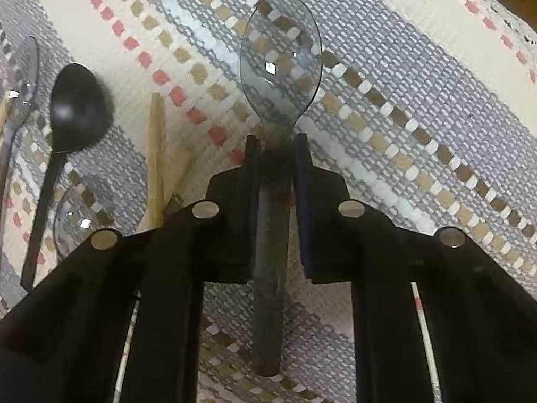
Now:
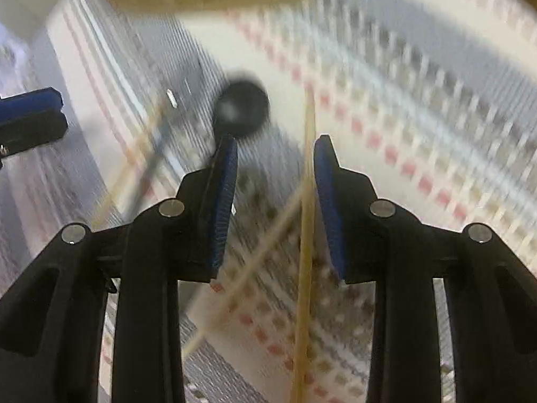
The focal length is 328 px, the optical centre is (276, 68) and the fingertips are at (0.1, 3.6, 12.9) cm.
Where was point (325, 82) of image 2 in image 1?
[179, 76]
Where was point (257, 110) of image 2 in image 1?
[95, 109]
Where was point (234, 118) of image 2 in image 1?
[68, 120]
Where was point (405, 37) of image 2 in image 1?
[294, 16]
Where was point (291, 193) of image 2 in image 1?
[139, 214]
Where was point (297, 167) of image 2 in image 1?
[142, 183]
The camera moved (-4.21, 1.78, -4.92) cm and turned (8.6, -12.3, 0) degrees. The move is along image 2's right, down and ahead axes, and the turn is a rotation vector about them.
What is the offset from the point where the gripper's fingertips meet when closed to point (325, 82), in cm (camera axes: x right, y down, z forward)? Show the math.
Same point in image 1: (179, 76)
Lens distortion: small
Corrected for the turn = (179, 76) rotated by (-8.6, 12.3, 0) degrees = (251, 125)
Disparity in x = 251 - 325 = -74 px
Pixels from centre = 251 - 276 = -25 px
Depth = (focal length * move right - pixels from centre * move ahead) / disparity = (328 * (-4.21) - (-25) * (-4.92)) / (-74) = (-1380.88 - 123) / (-74) = -1503.88 / (-74) = 20.3 cm
Right of the camera = (x - centre x) * depth / focal length = (325 - 276) * 20.3 / 328 = 3.0 cm
Down from the camera = (y - centre y) * depth / focal length = (82 - 68) * 20.3 / 328 = 0.9 cm
From the fingertips = (right, down, depth) - fingertips = (3.0, 0.9, 20.3) - (0.1, 3.6, 12.9) = (2.9, -2.7, 7.4) cm
Would the fingertips close on that exact spot? no
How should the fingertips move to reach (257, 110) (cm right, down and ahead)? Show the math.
Same point in image 1: (95, 109)
Lens distortion: too large to triangulate
Depth ~ 18.8 cm
Right of the camera = (x - centre x) * depth / focal length = (257 - 276) * 18.8 / 328 = -1.1 cm
Down from the camera = (y - centre y) * depth / focal length = (110 - 68) * 18.8 / 328 = 2.4 cm
From the fingertips = (right, down, depth) - fingertips = (-1.1, 2.4, 18.8) - (0.1, 3.6, 12.9) = (-1.2, -1.2, 5.9) cm
Would the fingertips close on that exact spot? no
